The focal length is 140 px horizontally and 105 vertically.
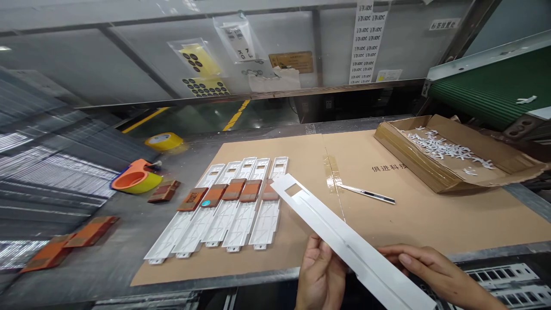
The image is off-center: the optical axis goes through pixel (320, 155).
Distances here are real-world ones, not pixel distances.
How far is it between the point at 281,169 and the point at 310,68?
49.4cm

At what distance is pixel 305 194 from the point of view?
0.27 meters

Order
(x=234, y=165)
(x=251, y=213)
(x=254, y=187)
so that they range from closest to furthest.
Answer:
(x=251, y=213)
(x=254, y=187)
(x=234, y=165)

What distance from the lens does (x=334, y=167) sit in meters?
0.46

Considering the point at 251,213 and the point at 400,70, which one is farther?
the point at 400,70

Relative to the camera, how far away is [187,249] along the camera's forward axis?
1.020 ft

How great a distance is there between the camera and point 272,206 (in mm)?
368

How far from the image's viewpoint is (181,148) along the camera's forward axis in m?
0.63

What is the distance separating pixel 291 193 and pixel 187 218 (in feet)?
1.10

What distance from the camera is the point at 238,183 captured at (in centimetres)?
41.6

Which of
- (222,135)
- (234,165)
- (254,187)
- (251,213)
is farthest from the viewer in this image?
(222,135)

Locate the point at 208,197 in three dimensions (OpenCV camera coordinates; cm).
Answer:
(-31.8, 16.0, 38.9)

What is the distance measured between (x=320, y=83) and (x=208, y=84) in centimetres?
41.5

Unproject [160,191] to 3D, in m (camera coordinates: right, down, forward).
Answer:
(-0.507, 0.153, 0.435)

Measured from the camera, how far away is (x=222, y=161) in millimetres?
524

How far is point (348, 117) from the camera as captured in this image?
1649 millimetres

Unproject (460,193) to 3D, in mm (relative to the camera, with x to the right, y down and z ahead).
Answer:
(382, 138, 373)

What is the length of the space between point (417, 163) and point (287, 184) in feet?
1.26

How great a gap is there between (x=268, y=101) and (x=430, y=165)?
2.55m

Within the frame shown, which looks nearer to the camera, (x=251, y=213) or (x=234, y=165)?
(x=251, y=213)

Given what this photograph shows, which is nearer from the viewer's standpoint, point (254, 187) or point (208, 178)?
point (254, 187)

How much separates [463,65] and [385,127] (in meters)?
0.37

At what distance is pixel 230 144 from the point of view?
621 mm
